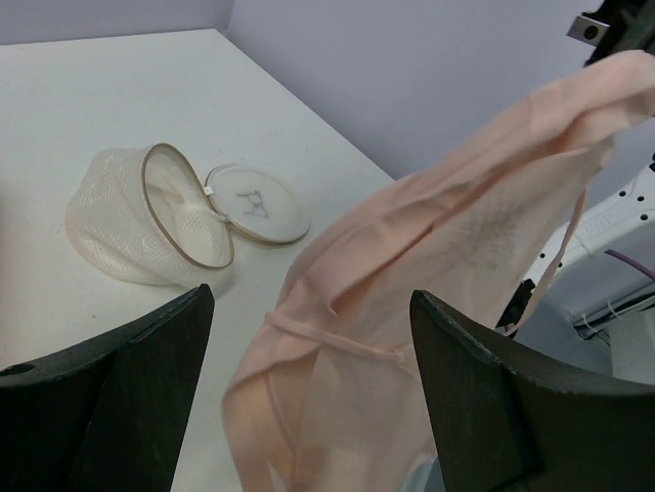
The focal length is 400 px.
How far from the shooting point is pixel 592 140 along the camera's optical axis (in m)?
0.12

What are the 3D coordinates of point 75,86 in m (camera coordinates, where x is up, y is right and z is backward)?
(0.235, -0.364, -0.575)

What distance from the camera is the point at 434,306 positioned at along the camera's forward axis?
121mm

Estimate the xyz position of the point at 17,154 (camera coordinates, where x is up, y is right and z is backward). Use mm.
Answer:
(111, -363, -467)

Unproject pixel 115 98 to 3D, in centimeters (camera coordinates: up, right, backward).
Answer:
(22.6, -31.8, -59.8)

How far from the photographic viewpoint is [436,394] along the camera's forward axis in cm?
11.5

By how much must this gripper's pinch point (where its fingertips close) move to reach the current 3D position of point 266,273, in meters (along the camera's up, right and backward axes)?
(-0.015, -0.073, -0.382)

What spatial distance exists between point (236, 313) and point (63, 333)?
17.4cm

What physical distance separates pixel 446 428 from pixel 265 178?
1.889 feet

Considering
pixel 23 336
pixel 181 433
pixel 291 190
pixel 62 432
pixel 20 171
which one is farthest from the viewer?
pixel 291 190

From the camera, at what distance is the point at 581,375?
0.238 feet

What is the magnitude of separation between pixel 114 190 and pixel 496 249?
385 millimetres

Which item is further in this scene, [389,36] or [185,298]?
[389,36]

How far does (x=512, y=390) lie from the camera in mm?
68

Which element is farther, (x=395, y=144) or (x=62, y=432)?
(x=395, y=144)

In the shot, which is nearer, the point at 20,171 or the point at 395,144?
the point at 20,171

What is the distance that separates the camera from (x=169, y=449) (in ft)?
0.36

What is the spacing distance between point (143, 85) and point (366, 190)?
0.42 metres

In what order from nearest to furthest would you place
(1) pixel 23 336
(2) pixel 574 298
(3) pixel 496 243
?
(3) pixel 496 243
(1) pixel 23 336
(2) pixel 574 298

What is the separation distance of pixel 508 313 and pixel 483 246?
0.42 m

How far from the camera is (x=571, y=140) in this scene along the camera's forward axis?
130 millimetres

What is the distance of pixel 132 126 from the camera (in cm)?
58.0

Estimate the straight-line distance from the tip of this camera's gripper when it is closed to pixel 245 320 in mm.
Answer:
343

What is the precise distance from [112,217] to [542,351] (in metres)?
0.71

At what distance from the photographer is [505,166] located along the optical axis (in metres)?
0.13

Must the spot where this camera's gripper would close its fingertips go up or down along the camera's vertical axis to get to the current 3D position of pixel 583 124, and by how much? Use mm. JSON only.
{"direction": "up", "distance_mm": 57}

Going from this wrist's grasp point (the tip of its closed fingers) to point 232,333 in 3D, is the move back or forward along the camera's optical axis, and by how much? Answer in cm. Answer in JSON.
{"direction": "forward", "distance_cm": 30.7}
